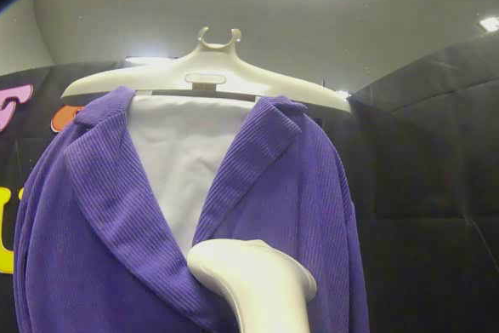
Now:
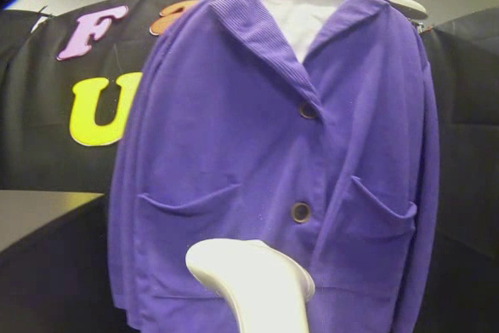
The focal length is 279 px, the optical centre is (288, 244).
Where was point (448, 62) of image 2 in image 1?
[366, 141]
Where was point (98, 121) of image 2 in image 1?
[5, 243]
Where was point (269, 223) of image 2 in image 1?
out of view
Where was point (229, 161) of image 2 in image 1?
out of view
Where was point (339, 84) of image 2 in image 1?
hidden
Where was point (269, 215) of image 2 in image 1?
out of view
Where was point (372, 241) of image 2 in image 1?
out of view
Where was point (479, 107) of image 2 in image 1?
[400, 198]
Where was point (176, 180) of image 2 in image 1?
out of view
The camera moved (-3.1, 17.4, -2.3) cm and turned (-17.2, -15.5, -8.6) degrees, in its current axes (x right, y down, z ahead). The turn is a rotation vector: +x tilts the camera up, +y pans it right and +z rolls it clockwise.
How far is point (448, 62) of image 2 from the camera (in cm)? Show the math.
In image 1: (366, 141)
Lens distortion: too large to triangulate
Estimated depth ≈ 62.7 cm
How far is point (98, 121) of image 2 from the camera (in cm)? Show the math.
In image 1: (5, 243)
Lens distortion: too large to triangulate
Estimated depth ≈ 68.9 cm
